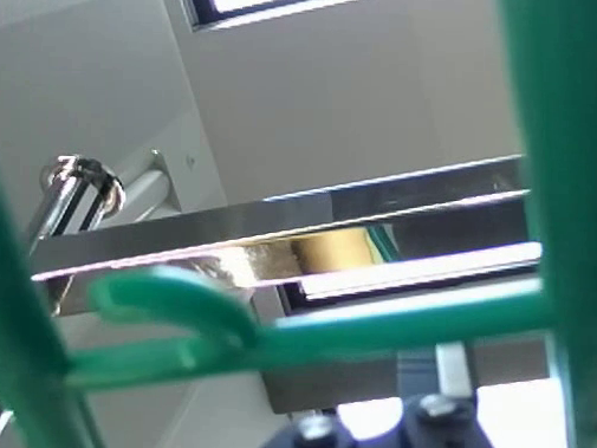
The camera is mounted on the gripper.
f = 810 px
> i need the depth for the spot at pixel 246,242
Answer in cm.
Looks like 31.0cm.
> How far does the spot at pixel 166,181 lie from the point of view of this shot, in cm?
240.7cm from the camera.
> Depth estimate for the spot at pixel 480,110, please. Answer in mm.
It's 3444mm away.
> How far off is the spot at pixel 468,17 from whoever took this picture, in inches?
Around 131.5in.
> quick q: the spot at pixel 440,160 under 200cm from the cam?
No
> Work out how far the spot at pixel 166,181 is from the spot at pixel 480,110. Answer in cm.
Looks like 160.0cm.
